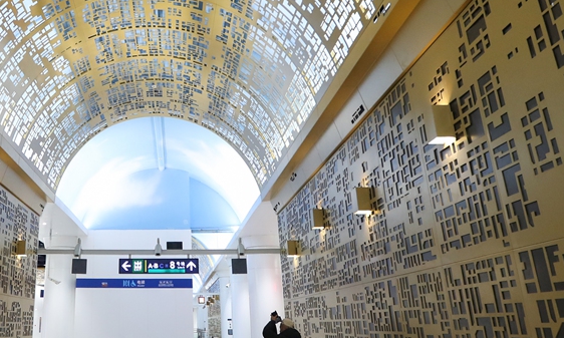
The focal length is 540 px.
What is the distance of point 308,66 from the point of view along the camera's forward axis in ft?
32.4

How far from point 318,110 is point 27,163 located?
730cm

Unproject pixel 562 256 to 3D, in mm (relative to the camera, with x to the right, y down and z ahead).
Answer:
(1841, 584, 4303)

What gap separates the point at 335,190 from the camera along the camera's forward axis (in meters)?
9.86

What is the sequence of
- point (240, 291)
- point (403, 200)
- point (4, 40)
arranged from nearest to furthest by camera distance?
point (403, 200)
point (4, 40)
point (240, 291)

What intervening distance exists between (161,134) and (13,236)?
46.1 ft

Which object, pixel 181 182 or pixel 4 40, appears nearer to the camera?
pixel 4 40

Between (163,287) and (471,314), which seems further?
(163,287)

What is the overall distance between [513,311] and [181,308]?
1639 cm

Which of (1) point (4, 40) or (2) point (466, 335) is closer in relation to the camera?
(2) point (466, 335)

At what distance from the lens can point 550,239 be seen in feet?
14.5

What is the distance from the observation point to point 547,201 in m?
4.45

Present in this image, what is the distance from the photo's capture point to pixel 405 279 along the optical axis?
22.6 feet

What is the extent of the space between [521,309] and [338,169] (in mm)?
5137

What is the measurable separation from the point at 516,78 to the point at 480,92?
1.86ft

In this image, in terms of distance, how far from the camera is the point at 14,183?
1180 centimetres

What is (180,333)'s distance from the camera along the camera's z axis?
64.2ft

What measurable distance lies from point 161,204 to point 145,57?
17317 millimetres

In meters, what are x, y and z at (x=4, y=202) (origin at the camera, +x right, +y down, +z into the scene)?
(-6.26, 0.78, 11.22)

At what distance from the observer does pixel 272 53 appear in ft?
35.9

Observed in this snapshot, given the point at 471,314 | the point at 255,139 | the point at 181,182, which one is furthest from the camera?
the point at 181,182

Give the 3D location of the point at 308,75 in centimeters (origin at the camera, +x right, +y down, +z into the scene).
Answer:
(40, -169, 1003)

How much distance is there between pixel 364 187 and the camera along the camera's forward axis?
824 cm
